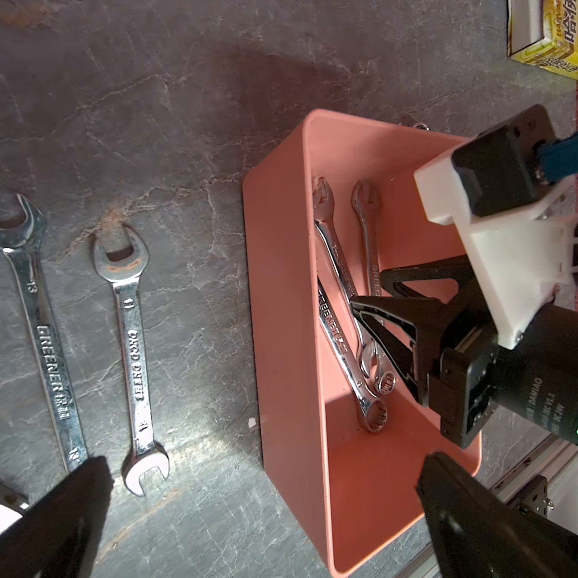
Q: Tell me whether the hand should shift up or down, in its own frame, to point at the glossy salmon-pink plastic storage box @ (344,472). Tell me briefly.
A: Shift down.
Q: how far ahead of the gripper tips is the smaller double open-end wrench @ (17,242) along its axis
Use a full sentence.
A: The approach-axis offset between the TCP and the smaller double open-end wrench @ (17,242) is 9.2 centimetres.
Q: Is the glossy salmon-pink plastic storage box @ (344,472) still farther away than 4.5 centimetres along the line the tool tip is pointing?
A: Yes
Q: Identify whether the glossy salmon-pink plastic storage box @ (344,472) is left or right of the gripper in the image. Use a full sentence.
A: To reach the glossy salmon-pink plastic storage box @ (344,472), the hand has to go right.
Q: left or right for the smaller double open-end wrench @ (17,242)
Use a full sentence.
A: Horizontally, the smaller double open-end wrench @ (17,242) is offset from the gripper to the left.
